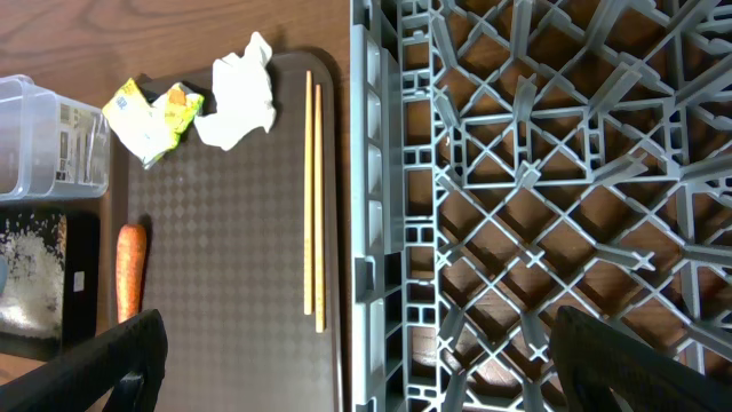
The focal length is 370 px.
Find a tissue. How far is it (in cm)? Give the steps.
Location: (245, 113)
Edge pixels: (224, 150), (261, 38)
Apparent span = √((261 - 224)² + (150 - 38)²) = 118 px
Actual span ≈ 12.2 cm
Depth = focal length × actual span / apparent span = 370 × 12.2 / 118 = 38.3 cm
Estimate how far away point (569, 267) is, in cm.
28.3
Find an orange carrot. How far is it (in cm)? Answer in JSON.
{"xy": [133, 238], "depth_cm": 41.9}
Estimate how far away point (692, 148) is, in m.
0.258
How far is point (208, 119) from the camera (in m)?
0.398
